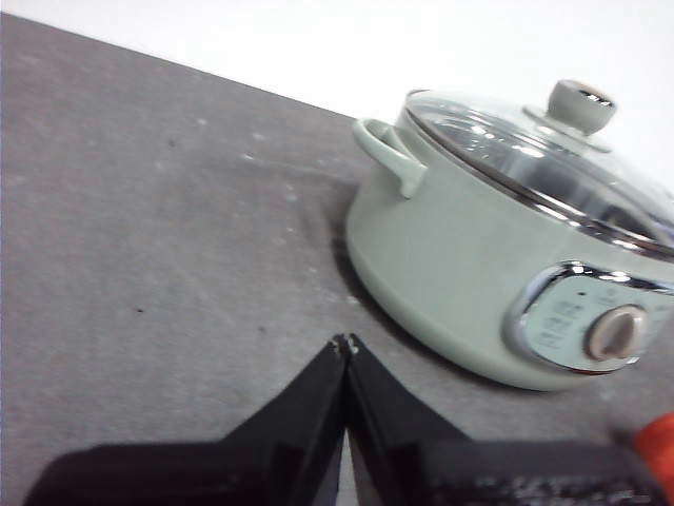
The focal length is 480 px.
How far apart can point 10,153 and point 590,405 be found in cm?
48.6

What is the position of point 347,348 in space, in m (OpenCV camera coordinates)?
(0.001, 0.024, 0.120)

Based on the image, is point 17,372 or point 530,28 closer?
point 17,372

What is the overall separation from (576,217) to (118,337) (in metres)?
0.261

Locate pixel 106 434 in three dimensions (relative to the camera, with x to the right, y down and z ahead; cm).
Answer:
(-10.8, 8.2, 21.8)

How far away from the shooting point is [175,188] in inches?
16.26

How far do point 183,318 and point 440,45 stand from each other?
0.650 metres

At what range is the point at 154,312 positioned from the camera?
0.287 m

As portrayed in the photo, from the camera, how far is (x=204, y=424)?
0.788 ft

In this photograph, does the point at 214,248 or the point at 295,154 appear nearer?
the point at 214,248

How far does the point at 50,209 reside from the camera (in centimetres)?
32.9

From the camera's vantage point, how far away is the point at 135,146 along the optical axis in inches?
17.65

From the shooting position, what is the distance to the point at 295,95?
0.767m

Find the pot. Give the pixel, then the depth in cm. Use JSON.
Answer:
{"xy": [473, 264], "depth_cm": 29.6}

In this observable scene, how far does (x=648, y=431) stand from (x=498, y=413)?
0.343ft

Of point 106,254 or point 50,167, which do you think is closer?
point 106,254

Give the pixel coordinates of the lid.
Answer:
(538, 159)

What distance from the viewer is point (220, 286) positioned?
32.9cm

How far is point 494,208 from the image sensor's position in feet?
0.921
